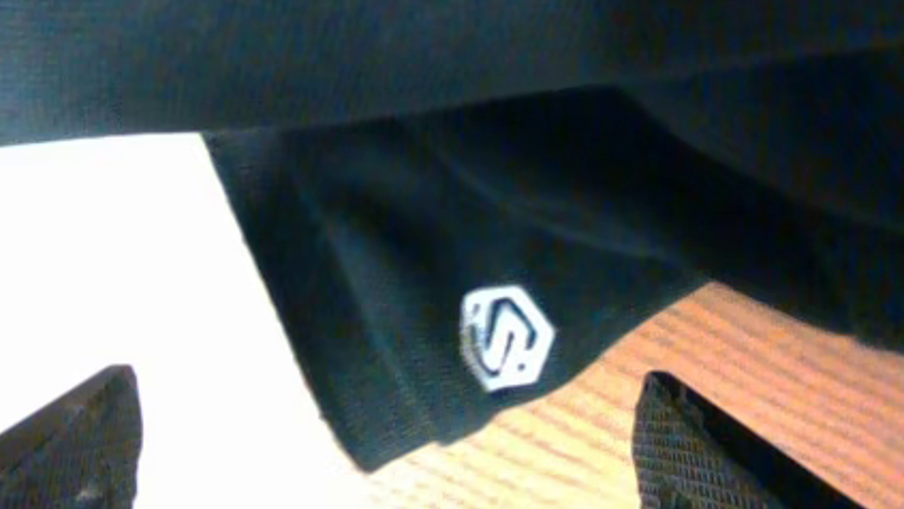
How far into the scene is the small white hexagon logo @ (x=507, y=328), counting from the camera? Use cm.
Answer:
11.3 cm
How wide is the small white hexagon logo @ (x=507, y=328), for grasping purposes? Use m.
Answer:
0.015 m
